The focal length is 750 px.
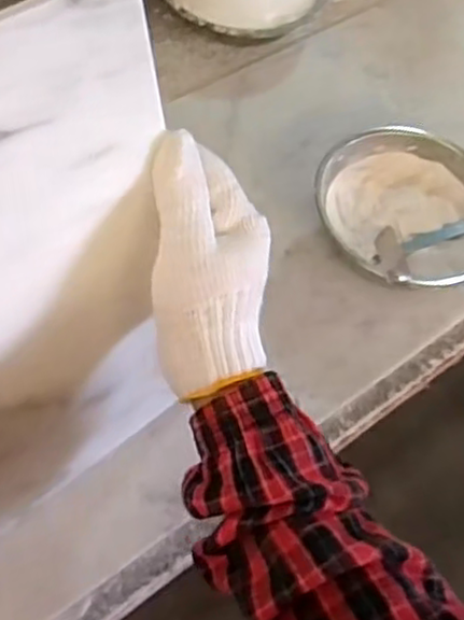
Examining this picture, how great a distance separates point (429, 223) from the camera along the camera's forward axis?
59.3 centimetres

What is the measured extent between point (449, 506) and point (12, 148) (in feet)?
4.300

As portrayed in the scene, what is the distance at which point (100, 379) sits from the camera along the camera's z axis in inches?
18.07

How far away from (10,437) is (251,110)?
364 mm

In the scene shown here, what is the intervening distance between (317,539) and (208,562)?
69mm

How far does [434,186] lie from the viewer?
23.74 inches

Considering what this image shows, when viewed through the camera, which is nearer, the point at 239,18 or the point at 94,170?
the point at 94,170

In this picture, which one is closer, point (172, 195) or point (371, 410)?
point (172, 195)

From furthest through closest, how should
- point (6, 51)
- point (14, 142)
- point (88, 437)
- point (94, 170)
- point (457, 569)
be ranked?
point (457, 569) → point (88, 437) → point (94, 170) → point (14, 142) → point (6, 51)

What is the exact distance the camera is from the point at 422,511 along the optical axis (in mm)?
1490

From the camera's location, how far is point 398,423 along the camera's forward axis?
1487 millimetres

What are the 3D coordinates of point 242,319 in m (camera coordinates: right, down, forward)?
(0.005, 0.004, 0.381)

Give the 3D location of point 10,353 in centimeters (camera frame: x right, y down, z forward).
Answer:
(-11.6, 2.2, 39.3)

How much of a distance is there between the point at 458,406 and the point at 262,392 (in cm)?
111.6

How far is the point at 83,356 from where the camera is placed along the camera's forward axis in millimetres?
436

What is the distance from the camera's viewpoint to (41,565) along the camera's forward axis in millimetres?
474

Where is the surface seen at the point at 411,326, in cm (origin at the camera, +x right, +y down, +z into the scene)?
(13.6, 1.2, 57.4)

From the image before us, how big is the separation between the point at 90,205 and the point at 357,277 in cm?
28.0

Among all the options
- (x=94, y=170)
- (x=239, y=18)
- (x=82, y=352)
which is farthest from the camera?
(x=239, y=18)

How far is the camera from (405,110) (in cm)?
68.5

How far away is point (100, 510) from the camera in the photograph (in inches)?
19.42

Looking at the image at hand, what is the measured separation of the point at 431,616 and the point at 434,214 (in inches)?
13.32
